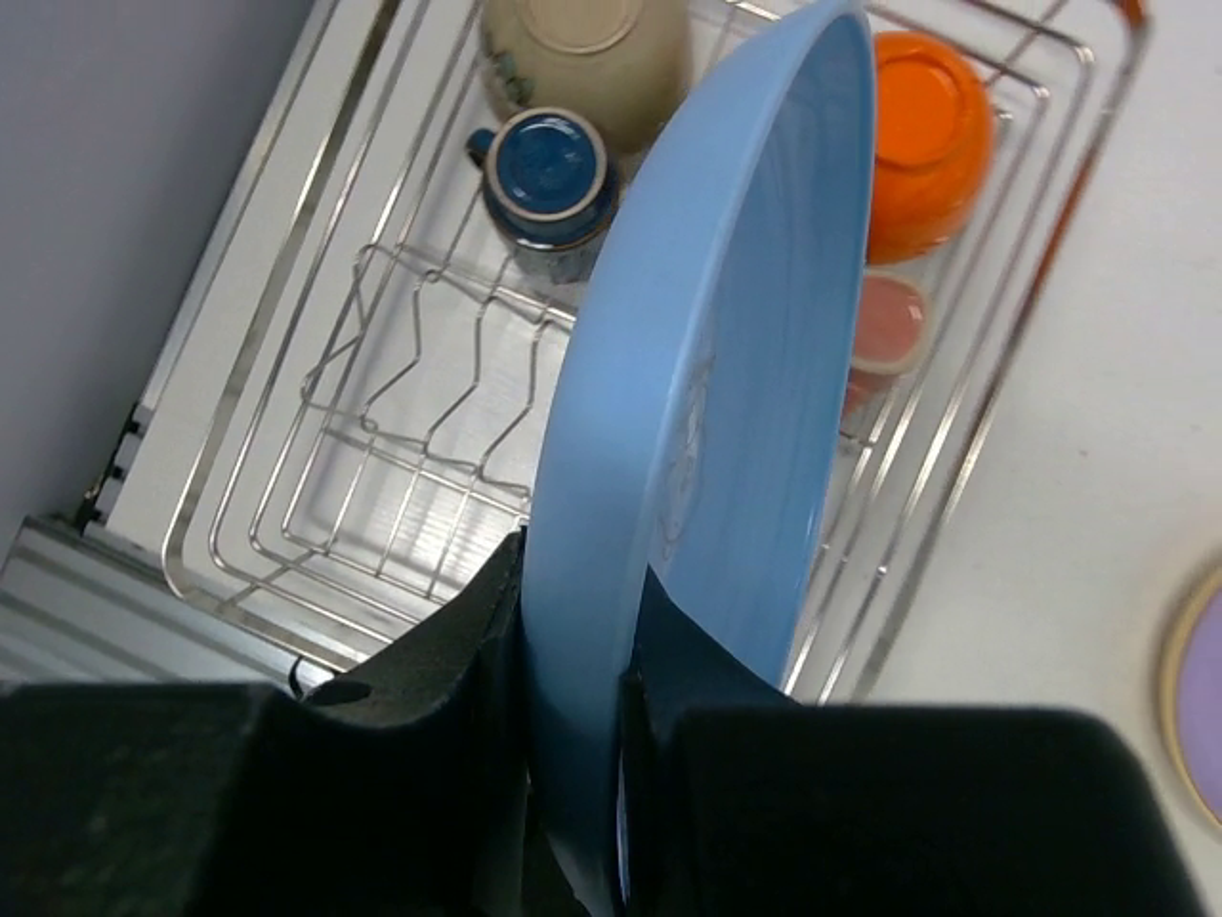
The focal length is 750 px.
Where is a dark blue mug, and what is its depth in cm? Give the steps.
Pixel: (548, 186)
Endpoints: (491, 221), (617, 170)
Size in pixels = √((617 − 491)² + (221 − 170)²) = 136 px
Physical size ≈ 6.0 cm
Distance from the camera = focal length × physical size / size in pixels = 750 × 6.0 / 136 = 33.1 cm
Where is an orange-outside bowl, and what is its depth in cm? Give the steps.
Pixel: (936, 113)
Endpoints: (928, 249), (935, 41)
Size in pixels = √((935 − 928)² + (249 − 41)²) = 208 px
Physical size ≈ 9.6 cm
Distance from the camera = focal length × physical size / size in pixels = 750 × 9.6 / 208 = 34.6 cm
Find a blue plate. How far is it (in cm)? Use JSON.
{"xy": [690, 335], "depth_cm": 8.8}
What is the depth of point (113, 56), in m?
0.351
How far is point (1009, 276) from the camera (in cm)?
42.2
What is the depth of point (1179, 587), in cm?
42.4
